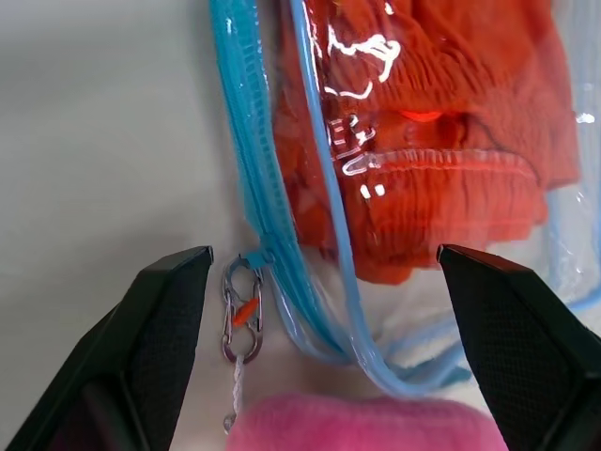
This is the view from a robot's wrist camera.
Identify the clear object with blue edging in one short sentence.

It is a clear plastic pouch with blue trim and a zipper.

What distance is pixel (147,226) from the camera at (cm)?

10.8 centimeters

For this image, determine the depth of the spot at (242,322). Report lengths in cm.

11.8 centimeters

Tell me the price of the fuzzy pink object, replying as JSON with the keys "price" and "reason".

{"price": null, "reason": "The photo doesn't show what the pink object costs."}

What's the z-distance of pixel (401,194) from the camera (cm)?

11.5 centimeters

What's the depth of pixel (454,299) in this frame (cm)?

9.7 centimeters

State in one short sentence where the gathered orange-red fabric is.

The orange-red fabric is inside the clear plastic pouch.

